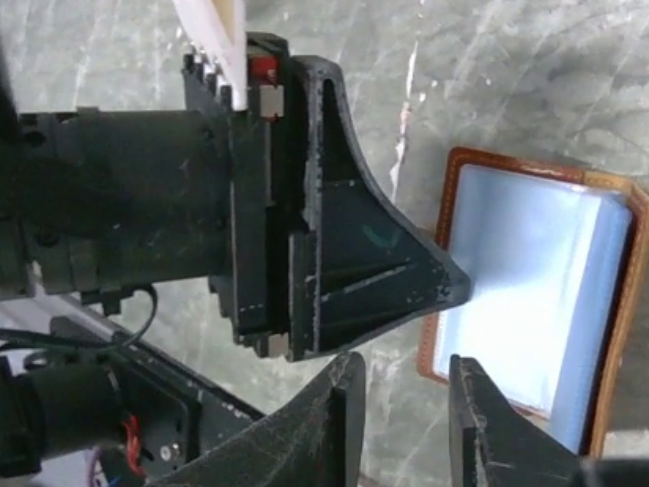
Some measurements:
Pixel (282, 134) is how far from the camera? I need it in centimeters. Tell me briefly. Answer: Roughly 21.6 centimeters from the viewpoint.
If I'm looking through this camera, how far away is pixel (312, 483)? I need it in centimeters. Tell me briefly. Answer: The camera is 9.0 centimeters from pixel (312, 483).
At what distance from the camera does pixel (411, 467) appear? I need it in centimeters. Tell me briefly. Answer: I'd estimate 33.0 centimeters.
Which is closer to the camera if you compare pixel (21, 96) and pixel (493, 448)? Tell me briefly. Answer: Pixel (493, 448) is closer.
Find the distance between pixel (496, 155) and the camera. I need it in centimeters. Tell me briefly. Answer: The camera is 28.1 centimeters from pixel (496, 155).
